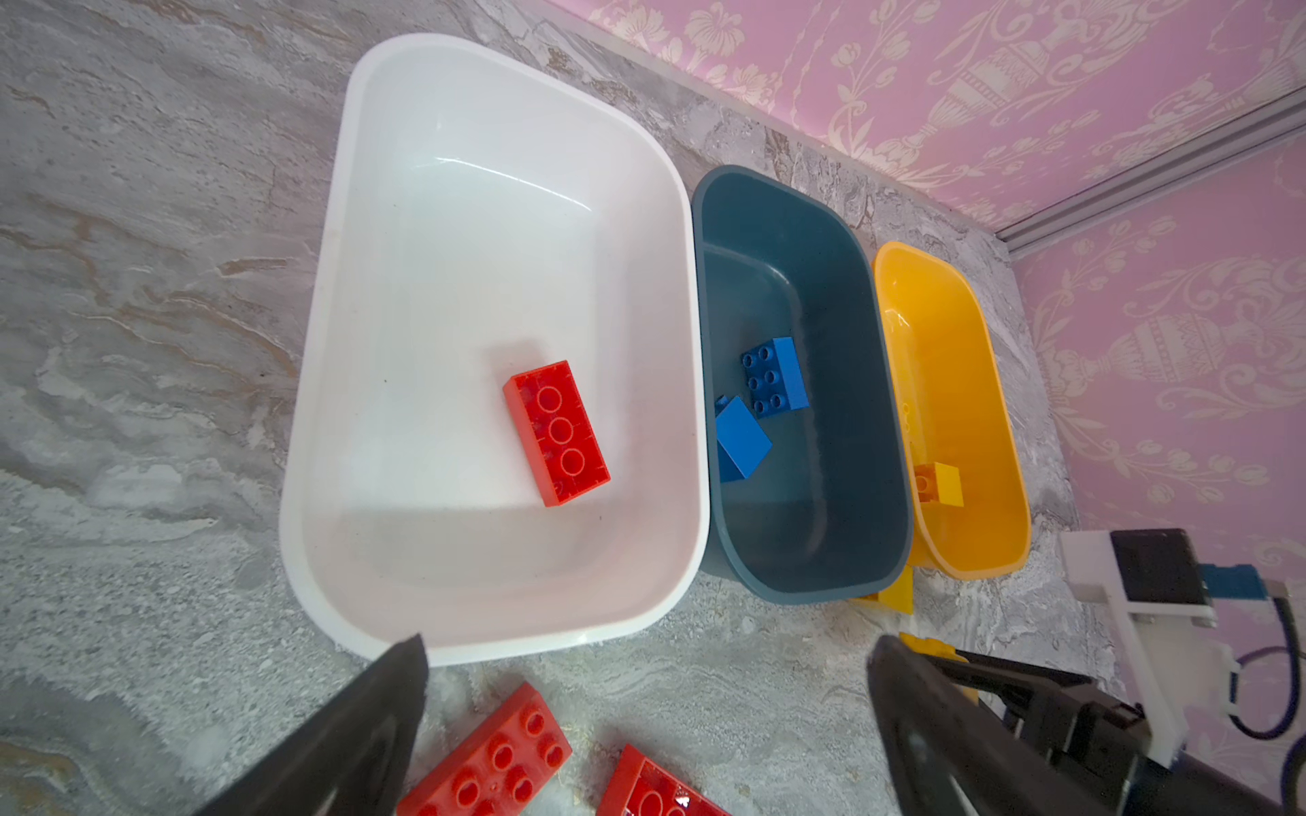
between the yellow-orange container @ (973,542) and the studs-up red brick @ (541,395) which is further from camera yellow-orange container
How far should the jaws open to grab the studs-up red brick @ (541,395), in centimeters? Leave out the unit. 3.5
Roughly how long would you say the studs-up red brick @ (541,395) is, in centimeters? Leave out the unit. 6.4
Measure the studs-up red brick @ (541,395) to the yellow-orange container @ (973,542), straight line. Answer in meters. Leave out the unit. 0.385
